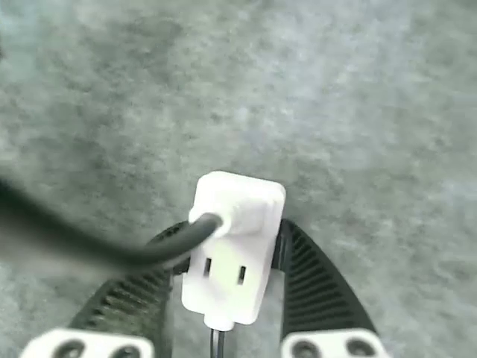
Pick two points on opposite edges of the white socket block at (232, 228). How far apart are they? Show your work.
Real size ≈ 5.5 cm
Edge pixels: (212, 327), (243, 175)
Apparent size = sqrt((243 - 212)^2 + (327 - 175)^2) = 155 px
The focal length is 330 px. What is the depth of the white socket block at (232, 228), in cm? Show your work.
Depth = focal length * real size / apparent size = 330 * 5.5 / 155 = 11.7 cm
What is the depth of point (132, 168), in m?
0.132
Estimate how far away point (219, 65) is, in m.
0.124
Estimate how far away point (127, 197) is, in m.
0.133
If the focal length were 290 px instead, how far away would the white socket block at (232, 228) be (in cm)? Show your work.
Depth = focal length * real size / apparent size = 290 * 5.5 / 155 = 10.3 cm
